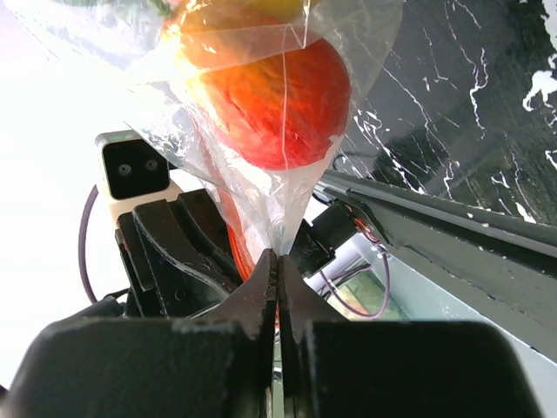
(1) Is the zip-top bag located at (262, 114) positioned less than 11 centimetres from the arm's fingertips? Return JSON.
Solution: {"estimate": true}
